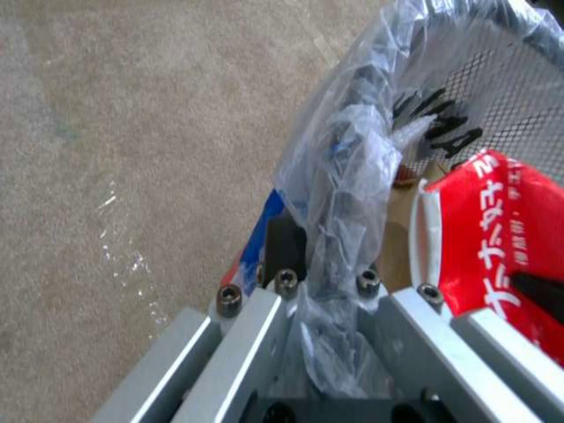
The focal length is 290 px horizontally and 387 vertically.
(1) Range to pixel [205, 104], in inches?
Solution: Around 21.3 in
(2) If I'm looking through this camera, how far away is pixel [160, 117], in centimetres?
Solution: Around 50.0 cm
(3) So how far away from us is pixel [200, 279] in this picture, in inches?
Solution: Around 16.3 in
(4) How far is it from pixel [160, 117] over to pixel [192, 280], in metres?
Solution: Around 0.231 m
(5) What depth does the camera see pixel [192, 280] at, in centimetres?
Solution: Around 41.1 cm
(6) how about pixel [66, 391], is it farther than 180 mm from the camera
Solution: Yes
